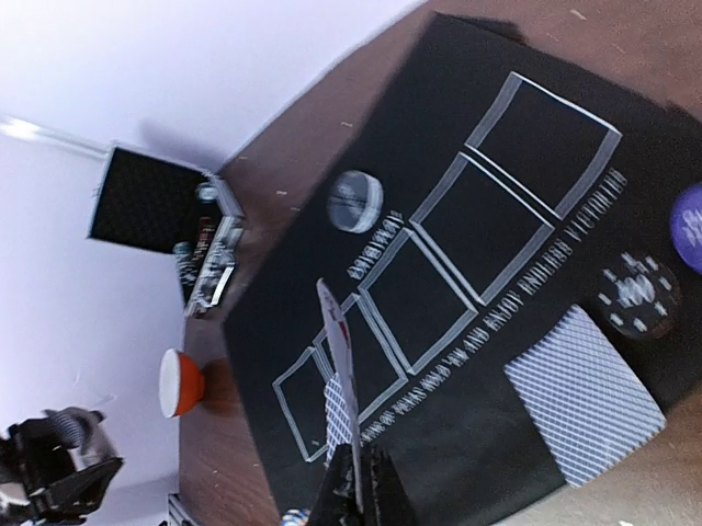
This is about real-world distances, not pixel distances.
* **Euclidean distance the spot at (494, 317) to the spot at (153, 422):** 29 inches.
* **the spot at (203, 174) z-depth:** 27 inches.
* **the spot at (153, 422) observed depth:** 26 inches.
